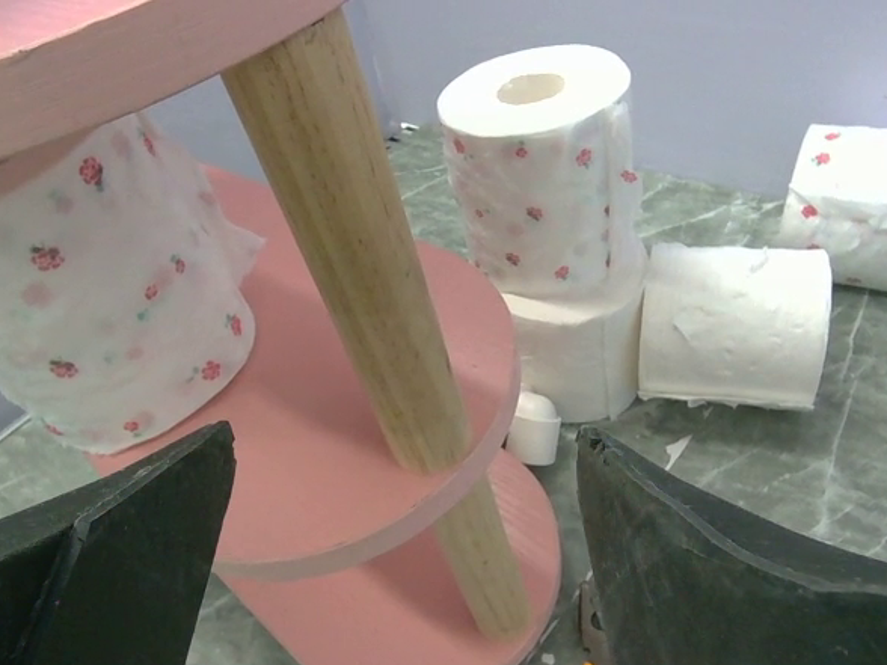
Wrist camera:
The shelved speckled roll at [61, 302] vs the shelf post at [377, 287], closer to tool tip? Use a full sentence.
Of the shelved speckled roll at [61, 302] and the shelf post at [377, 287], the one the claw is nearest to is the shelf post.

The base white roll at [581, 355]: how far in front of the fingers, along the direction the hand points (centimeters)? Use a full sentence.
Ignoring sideways offset, the base white roll at [581, 355] is ahead of the fingertips along the gripper's pointing direction by 19.2 cm.

Tell me the sideways offset of the base white roll at [581, 355] relative to the end effector. (Unit: centimeters) Use a full sentence.
The left/right gap between the gripper fingers and the base white roll at [581, 355] measures 10.5 cm right.

